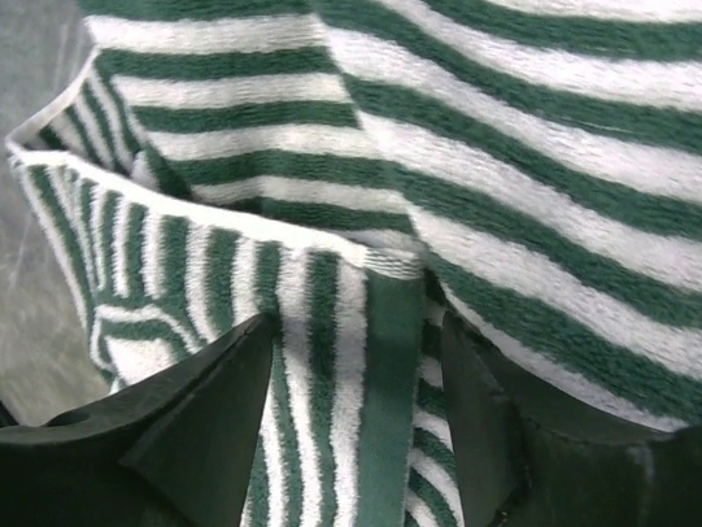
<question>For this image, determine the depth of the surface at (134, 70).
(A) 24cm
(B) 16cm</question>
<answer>B</answer>
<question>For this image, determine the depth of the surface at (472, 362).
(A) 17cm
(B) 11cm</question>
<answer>B</answer>
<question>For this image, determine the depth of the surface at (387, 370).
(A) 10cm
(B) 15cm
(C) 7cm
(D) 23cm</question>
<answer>B</answer>
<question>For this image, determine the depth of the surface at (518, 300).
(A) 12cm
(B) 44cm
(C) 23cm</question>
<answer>A</answer>
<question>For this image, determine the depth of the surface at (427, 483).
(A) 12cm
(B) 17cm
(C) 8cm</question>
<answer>B</answer>
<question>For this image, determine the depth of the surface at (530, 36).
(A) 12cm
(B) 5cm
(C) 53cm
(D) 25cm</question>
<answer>A</answer>
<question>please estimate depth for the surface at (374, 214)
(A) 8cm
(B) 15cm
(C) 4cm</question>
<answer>B</answer>
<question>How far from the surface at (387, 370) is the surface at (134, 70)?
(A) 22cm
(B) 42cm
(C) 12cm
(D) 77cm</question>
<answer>C</answer>
